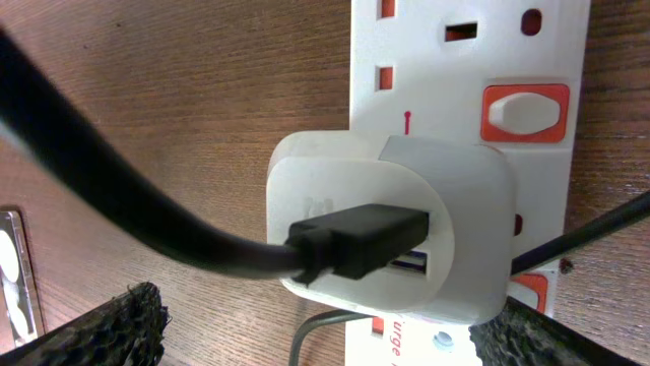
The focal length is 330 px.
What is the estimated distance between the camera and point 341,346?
0.519ft

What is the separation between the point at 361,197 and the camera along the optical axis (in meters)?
0.079

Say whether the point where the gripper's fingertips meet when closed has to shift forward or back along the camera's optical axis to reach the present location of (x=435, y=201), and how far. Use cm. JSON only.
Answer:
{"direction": "back", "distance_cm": 2.5}

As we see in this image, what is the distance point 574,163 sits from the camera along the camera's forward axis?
0.105m

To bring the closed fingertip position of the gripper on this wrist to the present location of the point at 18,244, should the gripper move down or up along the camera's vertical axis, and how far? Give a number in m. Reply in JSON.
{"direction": "down", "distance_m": 0.029}

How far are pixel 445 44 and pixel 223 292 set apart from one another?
173 mm

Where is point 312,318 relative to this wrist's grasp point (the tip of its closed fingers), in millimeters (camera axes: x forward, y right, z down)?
(67, -5, 32)

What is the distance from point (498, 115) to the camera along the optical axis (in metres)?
0.091

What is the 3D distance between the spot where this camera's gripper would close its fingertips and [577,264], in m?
0.086

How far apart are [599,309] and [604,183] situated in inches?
1.63

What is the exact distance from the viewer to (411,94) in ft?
0.335

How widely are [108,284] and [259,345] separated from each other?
157 mm

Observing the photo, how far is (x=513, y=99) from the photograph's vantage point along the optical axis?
90 millimetres

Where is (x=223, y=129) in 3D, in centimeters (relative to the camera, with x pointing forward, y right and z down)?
(18.1, -5.4, -2.9)

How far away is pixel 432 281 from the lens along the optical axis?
0.072 metres

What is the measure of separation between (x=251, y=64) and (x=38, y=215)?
29.7 cm

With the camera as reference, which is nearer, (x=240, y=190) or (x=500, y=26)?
(x=500, y=26)

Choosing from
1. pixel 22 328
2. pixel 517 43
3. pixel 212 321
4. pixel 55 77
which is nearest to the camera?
pixel 517 43

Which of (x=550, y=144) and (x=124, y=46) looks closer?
(x=550, y=144)

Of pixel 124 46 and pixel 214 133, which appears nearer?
pixel 214 133

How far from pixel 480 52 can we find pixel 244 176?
0.413 ft

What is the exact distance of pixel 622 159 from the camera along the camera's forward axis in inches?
3.92

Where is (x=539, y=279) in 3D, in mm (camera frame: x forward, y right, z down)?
(95, 63, 28)

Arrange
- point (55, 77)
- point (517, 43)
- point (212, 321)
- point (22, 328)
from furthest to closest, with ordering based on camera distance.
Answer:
point (22, 328), point (55, 77), point (212, 321), point (517, 43)

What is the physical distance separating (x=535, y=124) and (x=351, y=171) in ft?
0.178

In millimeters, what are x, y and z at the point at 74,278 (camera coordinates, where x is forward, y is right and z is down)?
(292, -221, 86)

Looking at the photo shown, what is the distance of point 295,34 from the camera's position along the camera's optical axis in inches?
5.97
